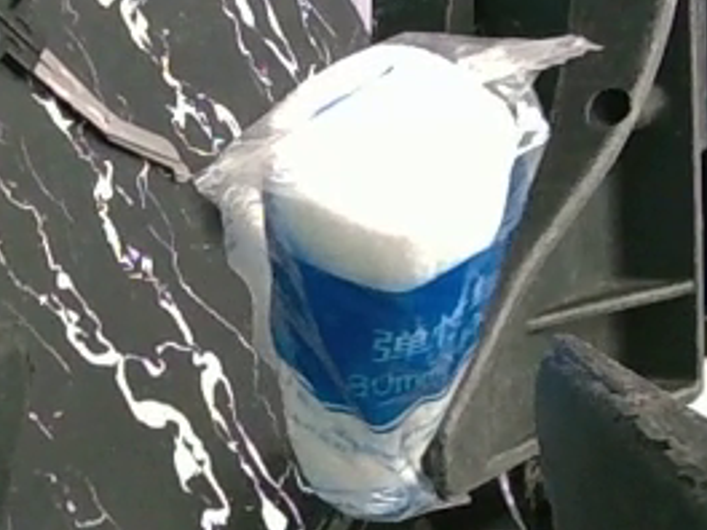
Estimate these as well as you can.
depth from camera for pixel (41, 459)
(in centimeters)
39 centimeters.
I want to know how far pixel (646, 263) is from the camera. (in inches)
9 inches.
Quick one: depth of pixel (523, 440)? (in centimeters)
19 centimeters.
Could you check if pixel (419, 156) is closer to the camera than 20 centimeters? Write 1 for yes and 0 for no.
1
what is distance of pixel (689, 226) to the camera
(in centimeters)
22 centimeters.
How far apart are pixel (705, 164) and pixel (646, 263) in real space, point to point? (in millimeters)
28 millimeters.
